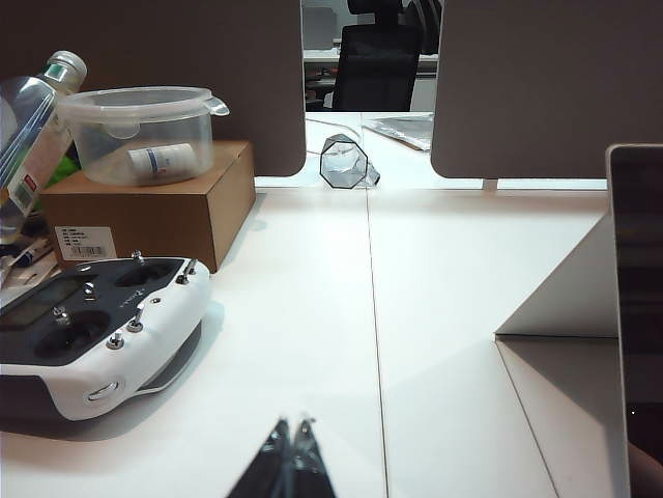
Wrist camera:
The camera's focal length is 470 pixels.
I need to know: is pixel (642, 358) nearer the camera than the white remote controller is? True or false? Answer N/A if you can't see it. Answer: True.
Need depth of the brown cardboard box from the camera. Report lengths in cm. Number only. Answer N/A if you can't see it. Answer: 49.4
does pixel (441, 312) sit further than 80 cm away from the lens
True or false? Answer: False.
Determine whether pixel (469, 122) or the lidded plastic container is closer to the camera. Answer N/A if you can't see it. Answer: lidded plastic container
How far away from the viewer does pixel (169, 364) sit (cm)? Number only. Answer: 35.7
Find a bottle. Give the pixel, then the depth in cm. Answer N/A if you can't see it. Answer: (31, 115), 52.3 cm
